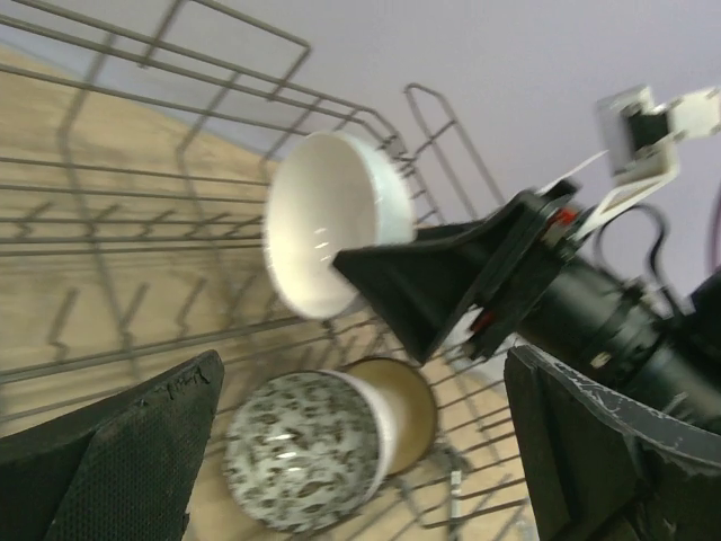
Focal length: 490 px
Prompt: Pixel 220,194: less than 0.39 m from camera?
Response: Nope

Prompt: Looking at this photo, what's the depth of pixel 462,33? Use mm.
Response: Roughly 574 mm

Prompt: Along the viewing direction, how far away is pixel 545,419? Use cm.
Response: Roughly 11.0 cm

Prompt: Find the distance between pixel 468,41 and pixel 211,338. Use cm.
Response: Roughly 45.5 cm

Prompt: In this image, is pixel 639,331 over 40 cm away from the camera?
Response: Nope

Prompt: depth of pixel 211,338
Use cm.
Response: Roughly 47.1 cm

